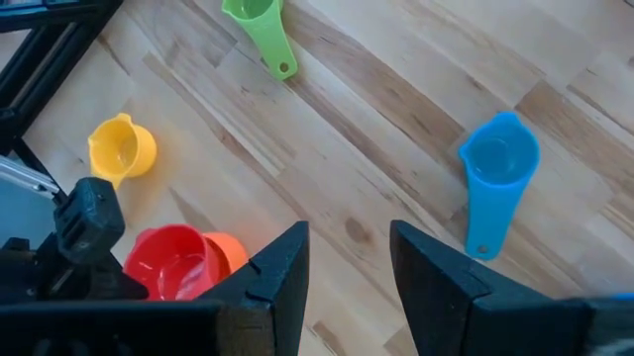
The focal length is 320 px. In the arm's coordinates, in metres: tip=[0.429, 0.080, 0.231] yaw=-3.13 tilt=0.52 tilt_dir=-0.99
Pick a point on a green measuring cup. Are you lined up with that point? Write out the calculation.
Green measuring cup: pixel (256, 15)
Going straight down, the gripper lands at: (400, 212)
Offset right in the picture: about -0.166 m
Offset up in the picture: about 0.235 m
Picture right, in the arm's axes = (cos(yaw), sin(yaw)) = (cos(-3.13), sin(-3.13)) = (-1.000, -0.012)
Picture up, in the arm's axes = (-sin(yaw), cos(yaw)) = (0.012, -1.000)
Move = offset right * picture right + offset up * picture up = -0.166 * (-1.000, -0.012) + 0.235 * (0.012, -1.000) = (0.169, -0.233) m
Target = tip + move = (0.429, 0.080) + (0.169, -0.233) = (0.598, -0.153) m
Distance to move = sqrt(0.169^2 + (-0.233)^2) = 0.288 m
Lined up (within 0.02 m)? 0.288 >= 0.02, so no
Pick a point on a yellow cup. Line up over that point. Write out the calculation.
Yellow cup: pixel (122, 143)
Going straight down, the gripper lands at: (400, 212)
Offset right in the picture: about -0.340 m
Offset up in the picture: about 0.082 m
Picture right, in the arm's axes = (cos(yaw), sin(yaw)) = (cos(-3.13), sin(-3.13)) = (-1.000, -0.012)
Picture up, in the arm's axes = (-sin(yaw), cos(yaw)) = (0.012, -1.000)
Move = offset right * picture right + offset up * picture up = -0.340 * (-1.000, -0.012) + 0.082 * (0.012, -1.000) = (0.341, -0.078) m
Target = tip + move = (0.429, 0.080) + (0.341, -0.078) = (0.770, 0.002) m
Distance to move = sqrt(0.341^2 + (-0.078)^2) = 0.350 m
Already lined up (within 0.02 m)? 0.350 >= 0.02, so no
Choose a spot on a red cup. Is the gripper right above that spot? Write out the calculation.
Red cup: pixel (176, 263)
Going straight down, the gripper lands at: (400, 212)
Offset right in the picture: about -0.221 m
Offset up in the picture: about -0.054 m
Picture right, in the arm's axes = (cos(yaw), sin(yaw)) = (cos(-3.13), sin(-3.13)) = (-1.000, -0.012)
Picture up, in the arm's axes = (-sin(yaw), cos(yaw)) = (0.012, -1.000)
Move = offset right * picture right + offset up * picture up = -0.221 * (-1.000, -0.012) + (-0.054) * (0.012, -1.000) = (0.220, 0.057) m
Target = tip + move = (0.429, 0.080) + (0.220, 0.057) = (0.649, 0.137) m
Distance to move = sqrt(0.220^2 + 0.057^2) = 0.227 m
Lined up (within 0.02 m)? 0.227 >= 0.02, so no
